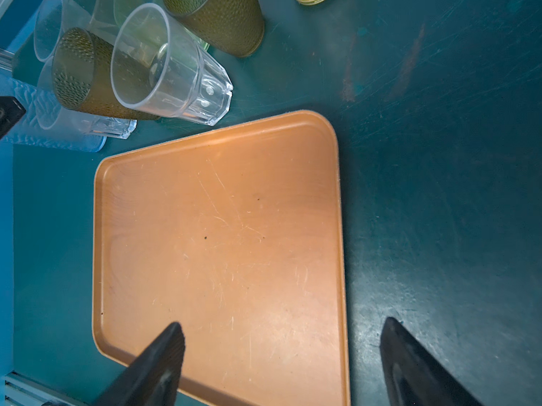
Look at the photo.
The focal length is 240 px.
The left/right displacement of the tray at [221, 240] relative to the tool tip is 57 millimetres to the left.
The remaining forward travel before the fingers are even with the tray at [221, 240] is 155 millimetres.
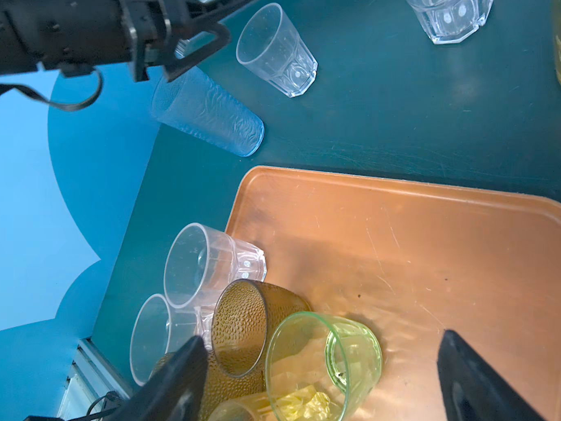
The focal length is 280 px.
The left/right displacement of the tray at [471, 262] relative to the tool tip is 128 millimetres to the right.
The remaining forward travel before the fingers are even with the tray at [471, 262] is 110 millimetres.
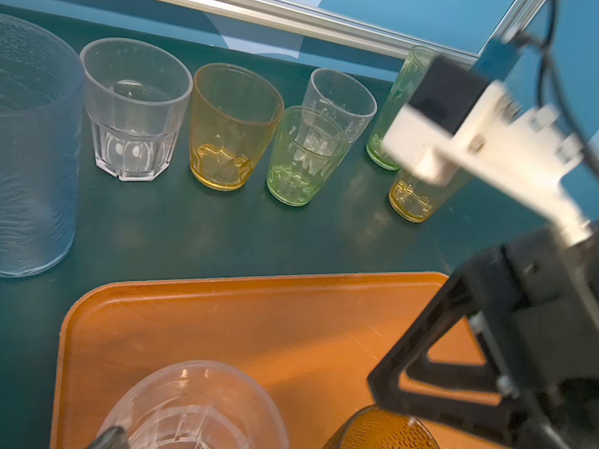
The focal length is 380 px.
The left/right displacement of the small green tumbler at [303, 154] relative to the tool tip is 15 millimetres to the left.
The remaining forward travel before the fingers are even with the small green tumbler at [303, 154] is 304 millimetres.
